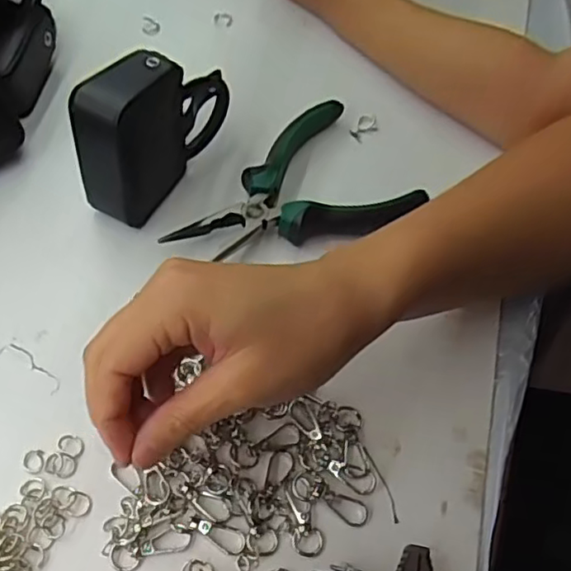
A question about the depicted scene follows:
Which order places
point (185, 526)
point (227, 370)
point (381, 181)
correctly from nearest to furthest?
point (227, 370)
point (185, 526)
point (381, 181)

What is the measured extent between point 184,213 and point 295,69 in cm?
14.9

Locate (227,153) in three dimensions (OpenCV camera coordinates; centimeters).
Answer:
(-4.1, -8.0, 41.0)

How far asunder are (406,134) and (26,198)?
25.0cm

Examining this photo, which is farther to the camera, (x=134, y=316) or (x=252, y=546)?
(x=252, y=546)

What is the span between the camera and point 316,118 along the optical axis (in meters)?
0.416

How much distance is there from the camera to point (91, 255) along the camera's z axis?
14.21 inches

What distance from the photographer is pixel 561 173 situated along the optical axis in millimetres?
314

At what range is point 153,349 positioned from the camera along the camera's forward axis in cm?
22.6

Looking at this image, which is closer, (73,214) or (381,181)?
(73,214)

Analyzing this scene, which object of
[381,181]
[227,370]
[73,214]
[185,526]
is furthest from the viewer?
[381,181]

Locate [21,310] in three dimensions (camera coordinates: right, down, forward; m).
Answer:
(-0.154, 0.016, 0.336)

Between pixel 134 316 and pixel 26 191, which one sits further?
pixel 26 191

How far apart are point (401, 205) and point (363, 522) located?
0.190 meters

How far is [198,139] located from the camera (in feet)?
1.300

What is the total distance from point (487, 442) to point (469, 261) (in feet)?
0.316

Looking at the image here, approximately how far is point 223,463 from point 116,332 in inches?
3.89

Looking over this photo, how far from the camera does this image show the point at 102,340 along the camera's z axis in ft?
0.781

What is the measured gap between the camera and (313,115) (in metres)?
0.415

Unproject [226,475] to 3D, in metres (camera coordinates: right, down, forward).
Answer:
(-0.030, 0.097, 0.287)

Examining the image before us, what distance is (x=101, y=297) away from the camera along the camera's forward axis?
1.128ft

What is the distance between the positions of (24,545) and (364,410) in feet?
0.610

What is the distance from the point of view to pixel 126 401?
22.9 centimetres
